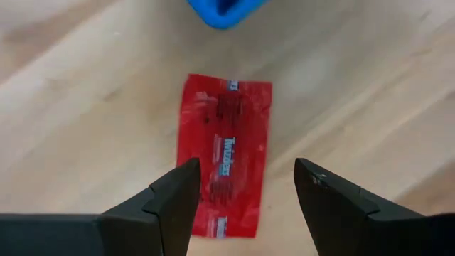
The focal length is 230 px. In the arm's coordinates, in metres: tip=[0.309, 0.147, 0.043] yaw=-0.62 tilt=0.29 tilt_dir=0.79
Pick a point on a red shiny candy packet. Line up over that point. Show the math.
Red shiny candy packet: pixel (225, 107)
Spot straight below the gripper: (240, 153)
Gap right in the image ≈ -0.010 m
Gap up in the image ≈ 0.032 m
Image right, in the arm's axes = (cos(yaw), sin(yaw)) = (cos(-0.62), sin(-0.62)) = (0.814, -0.581)
Image up, in the arm's axes = (-sin(yaw), cos(yaw)) = (0.581, 0.814)
Move = gap right × image right + gap up × image up = -0.010 × (0.814, -0.581) + 0.032 × (0.581, 0.814) = (0.010, 0.032) m
Goal = tip + move = (0.309, 0.147) + (0.010, 0.032) = (0.319, 0.179) m
Length of the move = √(0.010² + 0.032²) = 0.034 m
Lined up before moving (within 0.02 m)? 0.034 ≥ 0.02, so no
